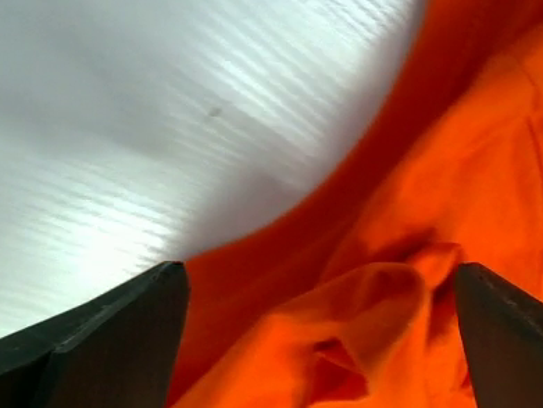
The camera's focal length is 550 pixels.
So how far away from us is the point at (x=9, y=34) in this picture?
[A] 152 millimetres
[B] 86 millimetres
[A]
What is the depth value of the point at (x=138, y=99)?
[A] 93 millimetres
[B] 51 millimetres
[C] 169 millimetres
[C]
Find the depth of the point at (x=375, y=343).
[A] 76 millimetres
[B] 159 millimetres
[B]
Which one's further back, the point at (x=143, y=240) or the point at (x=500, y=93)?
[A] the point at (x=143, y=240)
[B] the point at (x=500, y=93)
[A]
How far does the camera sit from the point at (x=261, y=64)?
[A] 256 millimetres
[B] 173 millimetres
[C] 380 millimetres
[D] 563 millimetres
[B]
